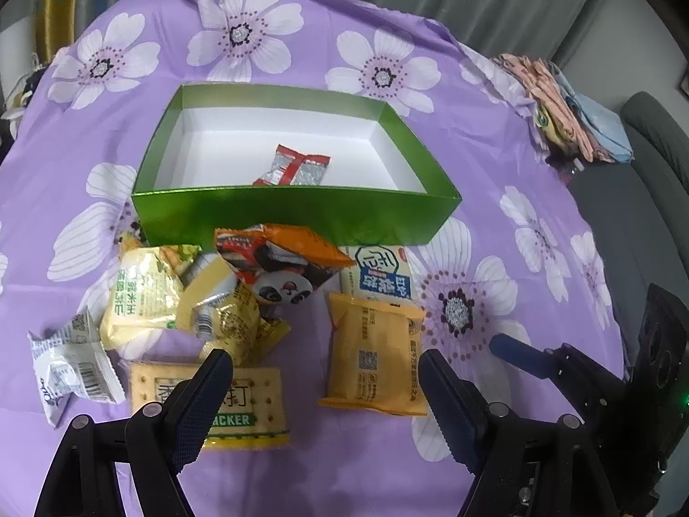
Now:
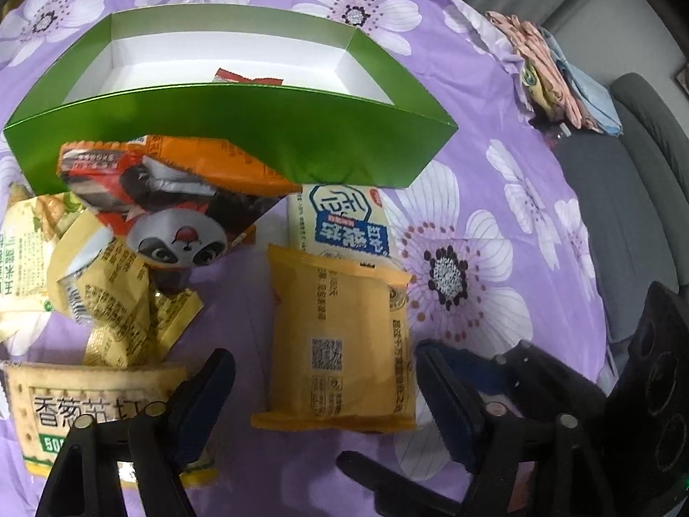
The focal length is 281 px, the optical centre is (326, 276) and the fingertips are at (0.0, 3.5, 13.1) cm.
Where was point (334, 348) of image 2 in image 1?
[372, 356]
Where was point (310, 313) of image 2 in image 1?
[357, 335]
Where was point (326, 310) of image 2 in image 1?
[367, 333]
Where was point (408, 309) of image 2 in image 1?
[424, 335]
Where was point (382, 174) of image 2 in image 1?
[408, 236]
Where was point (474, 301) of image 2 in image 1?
[478, 331]
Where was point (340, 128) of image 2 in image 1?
[377, 210]
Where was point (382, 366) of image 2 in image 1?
[403, 370]
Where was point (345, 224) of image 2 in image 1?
[380, 276]
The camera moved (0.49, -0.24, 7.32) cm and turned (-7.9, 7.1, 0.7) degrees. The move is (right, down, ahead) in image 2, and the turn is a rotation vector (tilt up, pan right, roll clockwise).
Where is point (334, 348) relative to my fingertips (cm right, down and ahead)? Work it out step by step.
In image 1: (372, 356)
Lens distortion: too large to triangulate
Depth by eye: about 11.5 cm
Right of the camera = (x - centre x) * depth / focal length = (334 - 326) * 11.5 / 281 = 0.3 cm
Down from the camera = (y - centre y) * depth / focal length = (348 - 276) * 11.5 / 281 = 2.9 cm
Offset = (right, down, depth) - fingertips = (0.3, 2.9, 11.5) - (0.0, 3.5, 13.1) = (0.3, -0.6, -1.6) cm
Between the fingers? yes
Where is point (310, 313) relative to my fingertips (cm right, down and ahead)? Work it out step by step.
In image 1: (357, 335)
Lens distortion: small
Without the rotation = (357, 335) rotated by (7.9, -7.1, -0.7) degrees = (322, 295)
Shift in y = 295 - 313 = -18 px
Pixels from centre = 295 - 276 = 19 px
Depth = (focal length * move down - pixels from centre * move ahead) / shift = (281 * (-0.24) - 19 * 7.32) / (-18) = (-67.44 - 139.08) / (-18) = -206.52 / (-18) = 11.5 cm
Right of the camera = (x - centre x) * depth / focal length = (310 - 326) * 11.5 / 281 = -0.7 cm
Down from the camera = (y - centre y) * depth / focal length = (313 - 276) * 11.5 / 281 = 1.5 cm
Offset = (right, down, depth) - fingertips = (-0.7, 1.5, 11.5) - (0.0, 3.5, 13.1) = (-0.7, -2.0, -1.6) cm
Between the fingers? no
